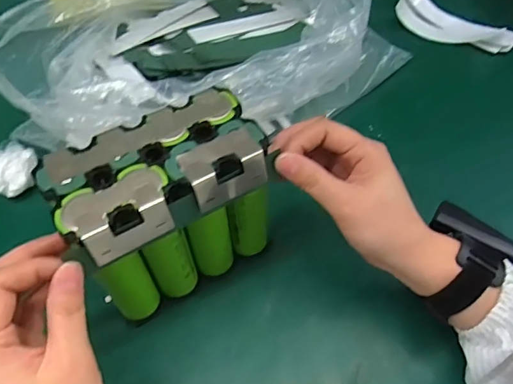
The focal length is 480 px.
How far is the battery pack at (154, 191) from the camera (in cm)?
35.3
